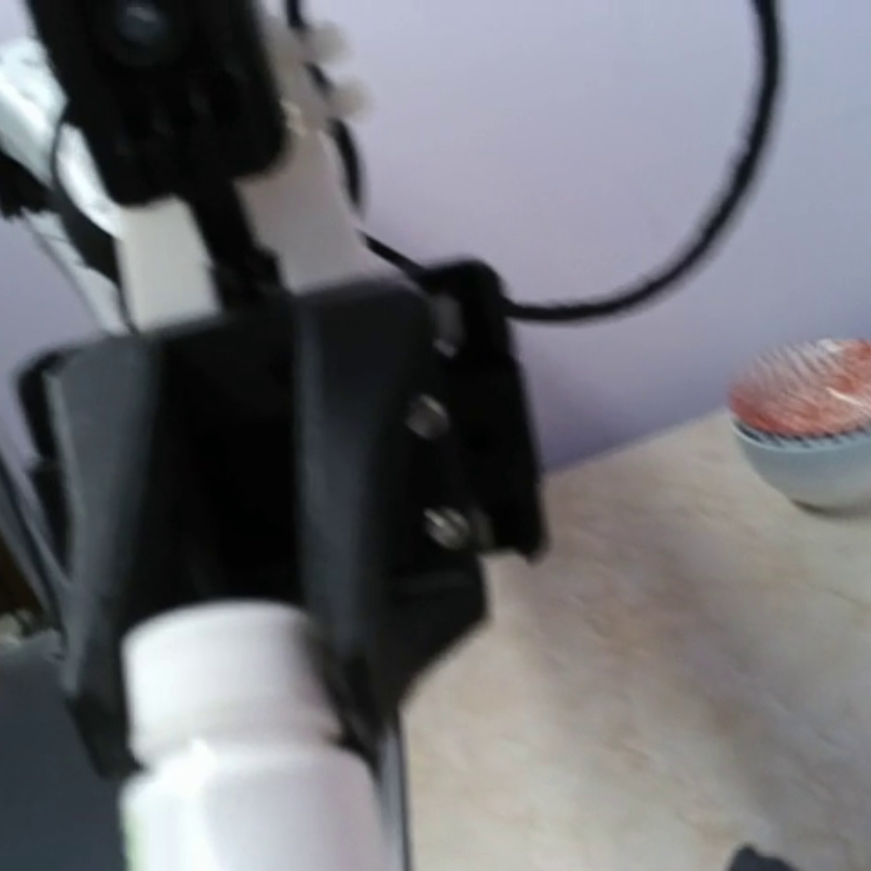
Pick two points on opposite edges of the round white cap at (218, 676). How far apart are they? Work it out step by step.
Actual size ≈ 2.2 cm
Opposite edges: (126, 688), (320, 664)
Size in the image = √((320 − 126)² + (688 − 664)²) = 195 px
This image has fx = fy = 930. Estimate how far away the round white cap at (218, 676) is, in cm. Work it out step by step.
Depth = focal length × actual size / size in the image = 930 × 2.2 / 195 = 10.5 cm
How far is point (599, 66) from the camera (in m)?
0.658
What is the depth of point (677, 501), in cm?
61.4
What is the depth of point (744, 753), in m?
0.400
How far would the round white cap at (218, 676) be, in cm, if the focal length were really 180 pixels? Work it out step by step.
Depth = focal length × actual size / size in the image = 180 × 2.2 / 195 = 2.0 cm
